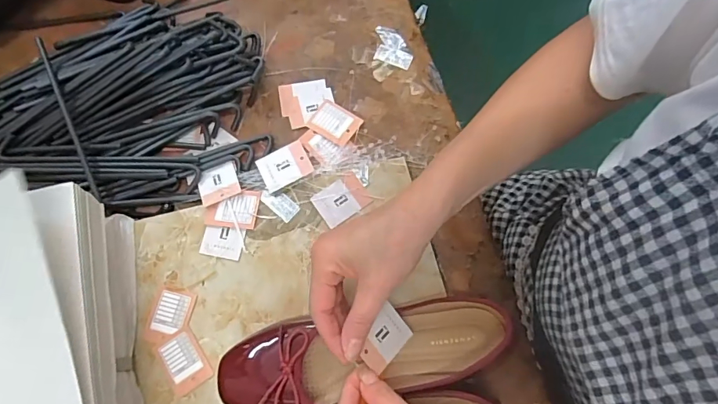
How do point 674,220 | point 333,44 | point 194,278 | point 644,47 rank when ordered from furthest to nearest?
point 333,44, point 194,278, point 644,47, point 674,220

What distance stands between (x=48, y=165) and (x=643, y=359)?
513 millimetres

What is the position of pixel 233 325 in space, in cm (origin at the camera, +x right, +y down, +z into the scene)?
(-11.4, 11.3, 40.0)

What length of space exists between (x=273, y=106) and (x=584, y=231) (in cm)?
32.7

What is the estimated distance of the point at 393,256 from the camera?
12.30 inches

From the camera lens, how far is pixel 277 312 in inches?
16.04

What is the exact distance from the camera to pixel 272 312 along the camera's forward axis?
16.02 inches

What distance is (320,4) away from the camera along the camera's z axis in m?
0.525

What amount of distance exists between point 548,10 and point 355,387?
1.626 metres

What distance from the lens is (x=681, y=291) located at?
220mm

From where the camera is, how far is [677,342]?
0.224 metres

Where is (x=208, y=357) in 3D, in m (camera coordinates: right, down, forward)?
(-0.134, 0.138, 0.390)

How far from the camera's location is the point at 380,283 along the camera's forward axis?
0.315 m

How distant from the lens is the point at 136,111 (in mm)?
448

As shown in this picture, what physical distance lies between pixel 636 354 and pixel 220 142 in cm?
39.6

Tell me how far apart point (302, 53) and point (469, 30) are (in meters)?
1.226

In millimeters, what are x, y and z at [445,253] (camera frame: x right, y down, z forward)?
(82, 49, 425)

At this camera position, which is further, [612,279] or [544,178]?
[544,178]

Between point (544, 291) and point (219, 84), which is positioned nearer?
point (544, 291)

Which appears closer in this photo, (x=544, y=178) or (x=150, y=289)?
(x=150, y=289)

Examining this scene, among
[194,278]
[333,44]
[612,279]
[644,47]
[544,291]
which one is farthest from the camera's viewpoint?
[333,44]

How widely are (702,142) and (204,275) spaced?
377mm

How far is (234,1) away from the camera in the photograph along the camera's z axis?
52.7cm
